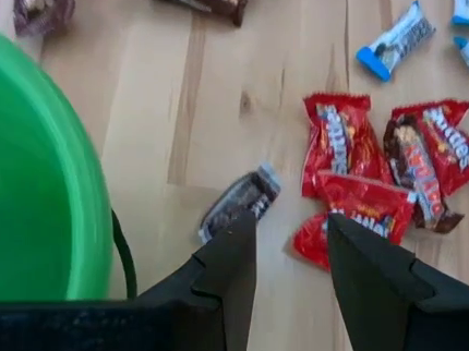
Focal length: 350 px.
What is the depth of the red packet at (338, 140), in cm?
26.7
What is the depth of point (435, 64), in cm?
31.7
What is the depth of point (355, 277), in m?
0.083
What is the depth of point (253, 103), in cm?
26.6
